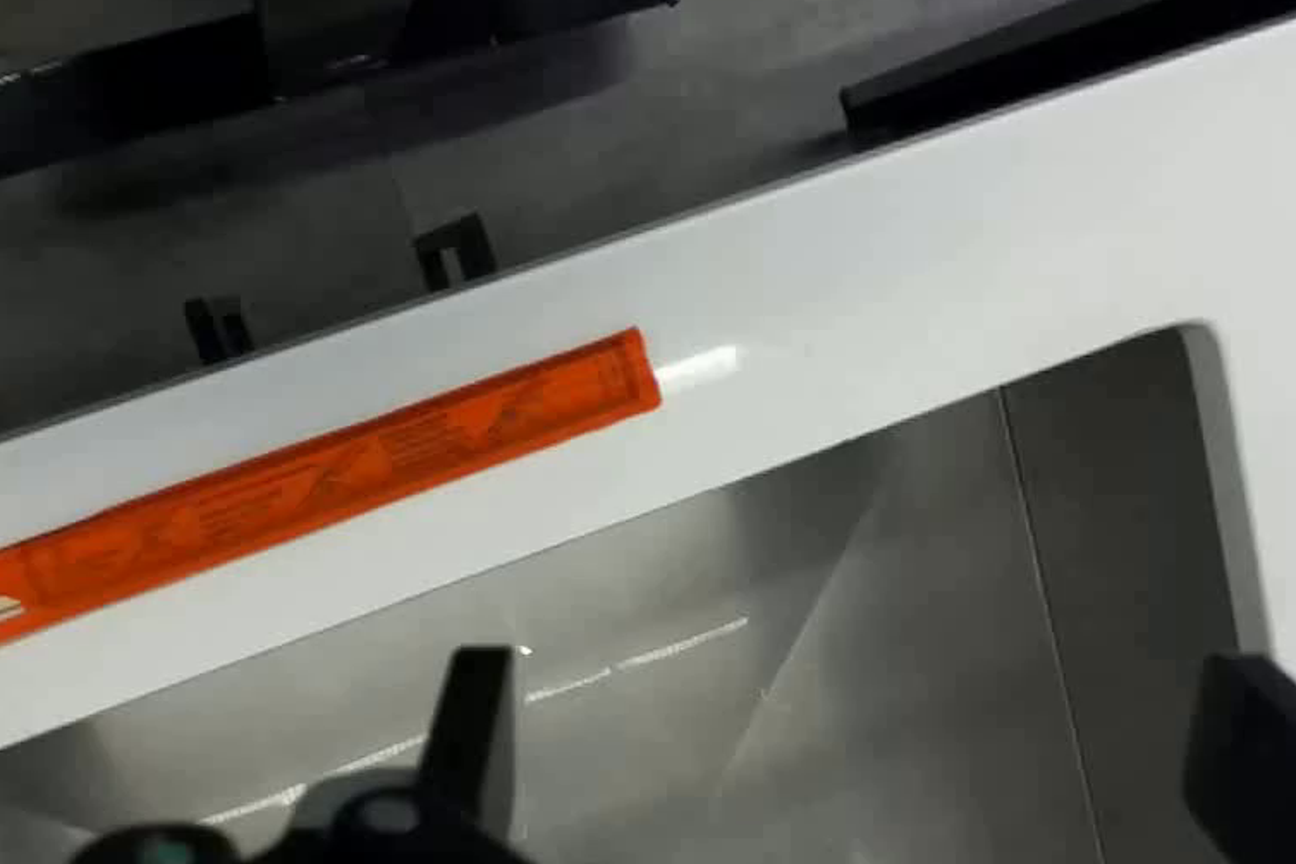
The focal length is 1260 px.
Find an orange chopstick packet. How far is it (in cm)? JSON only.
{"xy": [305, 495], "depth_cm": 37.7}
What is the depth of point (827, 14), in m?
1.26
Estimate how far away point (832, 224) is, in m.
0.40
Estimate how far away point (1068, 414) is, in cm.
57.1
